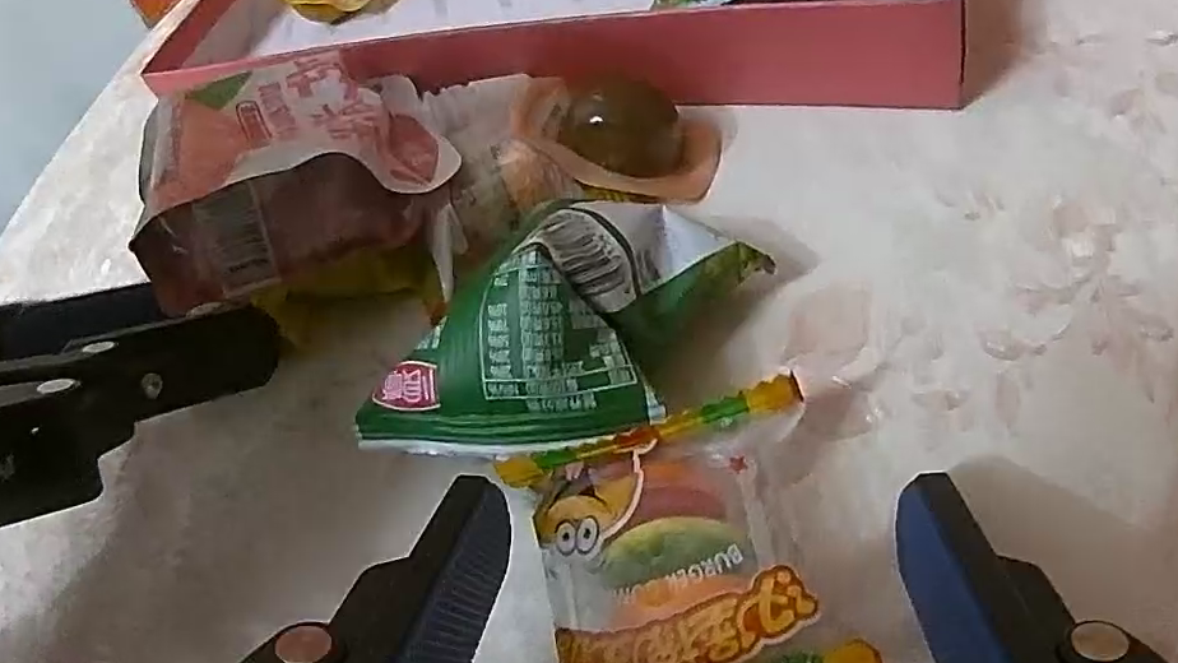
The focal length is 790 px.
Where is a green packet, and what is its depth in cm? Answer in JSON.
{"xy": [538, 353], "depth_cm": 12.3}
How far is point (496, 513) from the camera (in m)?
0.113
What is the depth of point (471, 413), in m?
0.126
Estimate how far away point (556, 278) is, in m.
0.126
